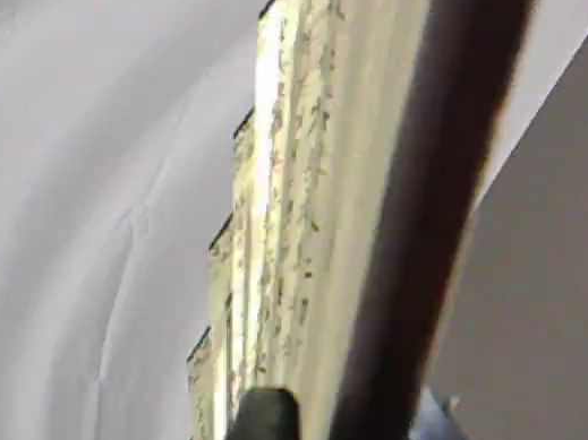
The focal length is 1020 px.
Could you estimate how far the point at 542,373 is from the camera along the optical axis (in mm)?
3372

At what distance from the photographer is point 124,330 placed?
5.276 feet

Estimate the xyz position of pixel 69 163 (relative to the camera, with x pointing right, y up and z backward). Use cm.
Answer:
(-32.0, 8.1, -146.7)

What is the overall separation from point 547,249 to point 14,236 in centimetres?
203.2

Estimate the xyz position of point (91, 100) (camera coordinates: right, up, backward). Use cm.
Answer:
(-28.2, 16.7, -142.7)

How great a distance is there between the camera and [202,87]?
1449 millimetres

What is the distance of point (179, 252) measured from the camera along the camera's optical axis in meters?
1.562

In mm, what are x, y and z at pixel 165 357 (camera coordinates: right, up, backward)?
(-205, -222, -1641)

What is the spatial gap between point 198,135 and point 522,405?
88.92 inches

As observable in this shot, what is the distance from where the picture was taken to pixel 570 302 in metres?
3.263

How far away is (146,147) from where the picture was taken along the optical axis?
1476mm

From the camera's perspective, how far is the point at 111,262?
1.561 meters

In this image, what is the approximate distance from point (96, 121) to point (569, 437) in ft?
8.413

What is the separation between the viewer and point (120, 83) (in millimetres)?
1425

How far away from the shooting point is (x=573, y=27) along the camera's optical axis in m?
1.392
